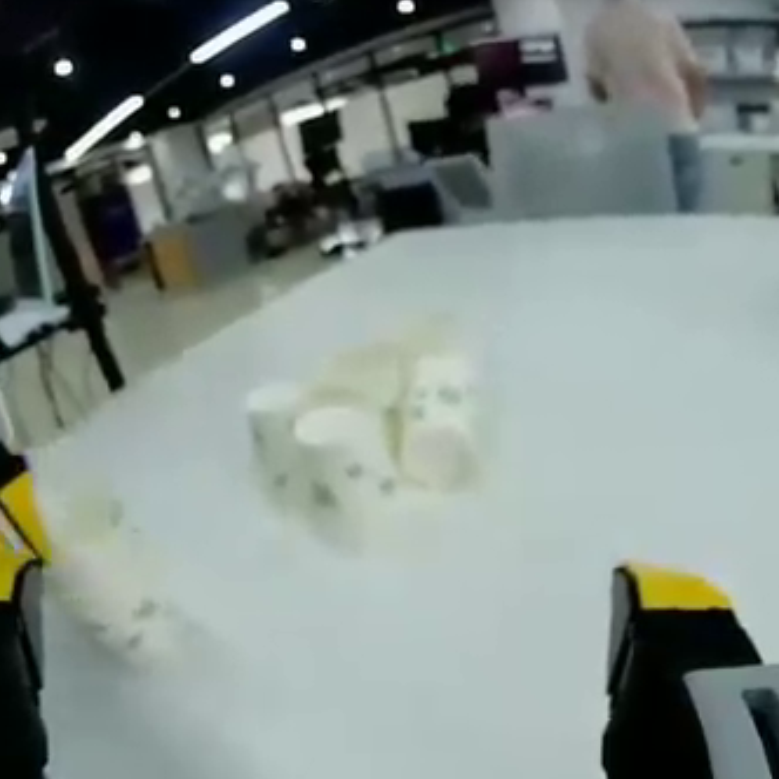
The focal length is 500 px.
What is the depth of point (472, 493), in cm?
32.6
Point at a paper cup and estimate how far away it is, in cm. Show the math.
Position in the image: (439, 414)
Edge pixels: (400, 421), (475, 421)
Apparent size = 475 - 400 = 75 px
Physical size ~ 5.3 cm
Distance from the camera = focal length * physical size / apparent size = 500 * 5.3 / 75 = 35.3 cm
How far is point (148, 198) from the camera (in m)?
5.41
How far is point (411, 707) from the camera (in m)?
0.19
